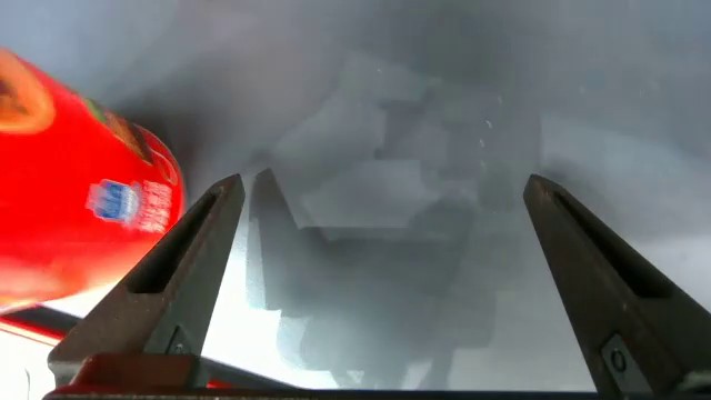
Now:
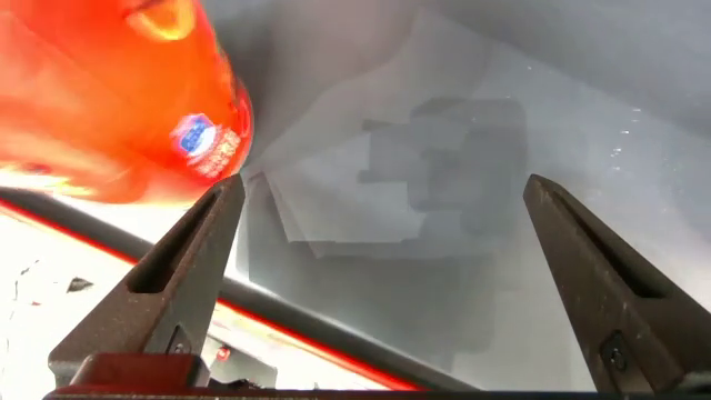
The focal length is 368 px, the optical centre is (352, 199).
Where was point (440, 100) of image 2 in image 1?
[290, 122]
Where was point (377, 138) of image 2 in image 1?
[229, 169]
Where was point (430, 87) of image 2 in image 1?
[279, 110]
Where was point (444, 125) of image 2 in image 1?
[296, 146]
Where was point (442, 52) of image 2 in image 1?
[290, 73]
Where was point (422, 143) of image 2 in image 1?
[275, 169]
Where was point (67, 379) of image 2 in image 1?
on the gripper
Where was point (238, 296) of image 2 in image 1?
hidden
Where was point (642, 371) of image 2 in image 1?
on the gripper
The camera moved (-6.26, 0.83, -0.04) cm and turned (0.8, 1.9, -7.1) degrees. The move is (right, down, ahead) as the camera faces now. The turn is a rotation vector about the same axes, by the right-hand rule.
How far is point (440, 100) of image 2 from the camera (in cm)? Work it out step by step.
In image 1: (290, 122)
Lens distortion: small
Corrected for the turn = (290, 122) rotated by (-0.8, -1.9, 7.1) degrees = (287, 119)
Disparity in x = 287 - 440 = -153 px
Pixels from centre = 287 - 352 = -65 px
Depth = (focal length * move right - pixels from centre * move ahead) / disparity = (368 * (-6.26) - (-65) * (-0.04)) / (-153) = (-2303.68 - 2.6) / (-153) = -2306.28 / (-153) = 15.1 cm
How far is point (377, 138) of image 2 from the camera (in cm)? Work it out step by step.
In image 1: (229, 169)
Lens distortion: small
Corrected for the turn = (229, 169) rotated by (-0.8, -1.9, 7.1) degrees = (220, 158)
Disparity in x = 220 - 377 = -157 px
Pixels from centre = 220 - 352 = -132 px
Depth = (focal length * move right - pixels from centre * move ahead) / disparity = (368 * (-6.26) - (-132) * (-0.04)) / (-157) = (-2303.68 - 5.28) / (-157) = -2308.96 / (-157) = 14.7 cm
